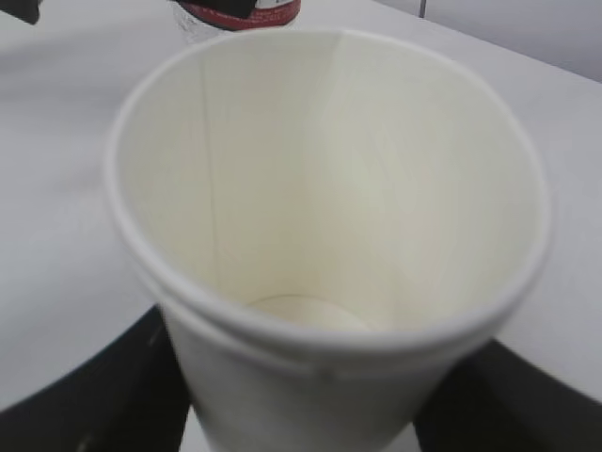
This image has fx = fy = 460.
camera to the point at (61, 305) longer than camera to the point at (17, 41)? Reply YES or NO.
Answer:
NO.
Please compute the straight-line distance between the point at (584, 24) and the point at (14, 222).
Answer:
46.1 cm.
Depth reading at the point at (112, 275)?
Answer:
22.6 cm.
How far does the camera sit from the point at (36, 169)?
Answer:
29.6 cm.
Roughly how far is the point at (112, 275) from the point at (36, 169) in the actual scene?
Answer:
11.8 cm.
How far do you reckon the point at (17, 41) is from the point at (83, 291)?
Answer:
36.6 cm.
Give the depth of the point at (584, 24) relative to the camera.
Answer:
40.3 cm.
